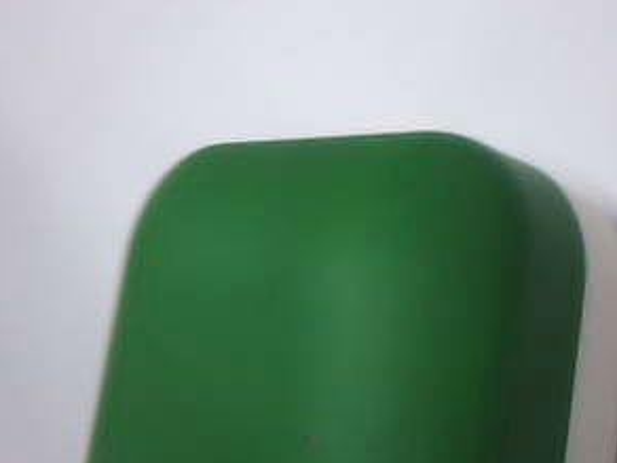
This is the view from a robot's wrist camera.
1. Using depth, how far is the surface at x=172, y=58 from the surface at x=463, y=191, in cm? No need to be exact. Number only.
17
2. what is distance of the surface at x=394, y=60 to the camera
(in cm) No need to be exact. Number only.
24
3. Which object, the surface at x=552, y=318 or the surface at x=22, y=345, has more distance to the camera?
surface at x=22, y=345
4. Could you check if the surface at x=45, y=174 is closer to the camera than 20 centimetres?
no
